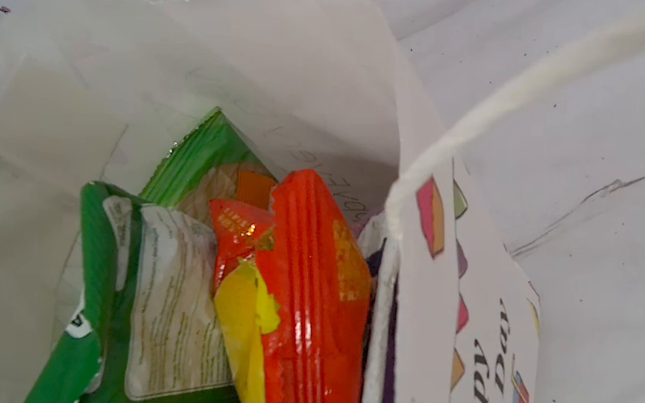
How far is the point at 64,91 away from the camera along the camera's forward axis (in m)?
0.212

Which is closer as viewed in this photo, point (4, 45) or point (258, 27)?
point (258, 27)

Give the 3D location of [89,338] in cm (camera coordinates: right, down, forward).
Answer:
(-6.0, 3.5, 14.2)

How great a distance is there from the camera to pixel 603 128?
1.211 ft

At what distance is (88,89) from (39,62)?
17 millimetres

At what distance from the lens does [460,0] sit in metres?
0.483

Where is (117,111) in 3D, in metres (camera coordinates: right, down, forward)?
(-0.079, -0.032, 0.222)

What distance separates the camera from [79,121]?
217 millimetres

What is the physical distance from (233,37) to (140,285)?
7.8cm

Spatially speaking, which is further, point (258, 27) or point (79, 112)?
point (79, 112)

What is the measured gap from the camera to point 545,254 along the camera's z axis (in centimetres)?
34.6

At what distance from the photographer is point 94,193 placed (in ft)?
0.547

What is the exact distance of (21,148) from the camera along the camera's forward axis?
0.205 meters

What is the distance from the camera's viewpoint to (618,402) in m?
0.284

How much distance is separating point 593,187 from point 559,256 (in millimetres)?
57

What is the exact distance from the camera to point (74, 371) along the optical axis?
0.139 m

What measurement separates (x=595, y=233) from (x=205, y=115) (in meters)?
0.273

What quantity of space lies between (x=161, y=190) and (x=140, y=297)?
83 millimetres

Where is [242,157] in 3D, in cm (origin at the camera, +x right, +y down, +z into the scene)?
(-3.4, -1.7, 24.2)

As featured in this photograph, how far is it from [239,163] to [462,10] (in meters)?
0.326
